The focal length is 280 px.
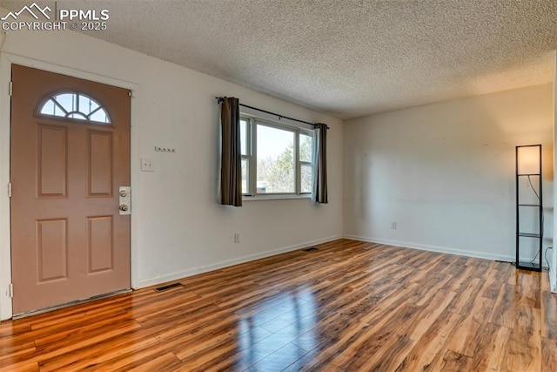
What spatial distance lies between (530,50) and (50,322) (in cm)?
539

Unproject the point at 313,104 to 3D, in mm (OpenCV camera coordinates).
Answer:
(644, -1496, 5090)

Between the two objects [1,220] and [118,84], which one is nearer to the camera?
[1,220]

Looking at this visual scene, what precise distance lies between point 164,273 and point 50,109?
6.72 ft

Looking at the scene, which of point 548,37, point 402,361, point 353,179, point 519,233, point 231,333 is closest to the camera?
point 402,361

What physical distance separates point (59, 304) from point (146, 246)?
891 mm

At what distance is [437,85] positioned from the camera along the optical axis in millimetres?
4098

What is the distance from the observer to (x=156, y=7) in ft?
7.67

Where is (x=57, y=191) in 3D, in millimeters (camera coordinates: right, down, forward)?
(-2063, 49, 2604)

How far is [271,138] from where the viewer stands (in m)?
4.72

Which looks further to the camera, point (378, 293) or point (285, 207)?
point (285, 207)

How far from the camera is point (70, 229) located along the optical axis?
8.75 feet

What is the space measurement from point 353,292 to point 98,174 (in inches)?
116

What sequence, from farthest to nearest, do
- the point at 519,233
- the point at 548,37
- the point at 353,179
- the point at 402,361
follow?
the point at 353,179 → the point at 519,233 → the point at 548,37 → the point at 402,361

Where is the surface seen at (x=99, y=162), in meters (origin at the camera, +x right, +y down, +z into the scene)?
(-1.83, -0.24, 2.84)

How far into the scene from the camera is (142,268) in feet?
10.3

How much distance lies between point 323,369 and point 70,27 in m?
3.57

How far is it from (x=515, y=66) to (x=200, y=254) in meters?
4.63

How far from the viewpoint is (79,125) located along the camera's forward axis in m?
2.71

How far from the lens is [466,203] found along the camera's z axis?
466cm

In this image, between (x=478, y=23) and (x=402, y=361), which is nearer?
(x=402, y=361)

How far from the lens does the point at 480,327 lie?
227 cm

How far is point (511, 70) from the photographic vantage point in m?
3.55
